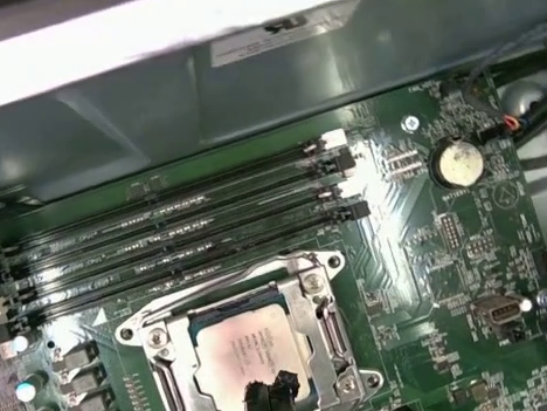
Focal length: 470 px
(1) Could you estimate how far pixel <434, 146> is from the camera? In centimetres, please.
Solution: 21.4 centimetres.
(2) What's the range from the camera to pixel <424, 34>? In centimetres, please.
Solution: 13.6 centimetres.
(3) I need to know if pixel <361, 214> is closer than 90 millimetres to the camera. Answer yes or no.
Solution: No.
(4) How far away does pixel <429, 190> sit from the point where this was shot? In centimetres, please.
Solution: 21.4 centimetres.
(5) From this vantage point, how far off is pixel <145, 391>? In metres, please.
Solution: 0.194 metres.
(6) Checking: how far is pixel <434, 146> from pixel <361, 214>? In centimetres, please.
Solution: 5.2 centimetres.
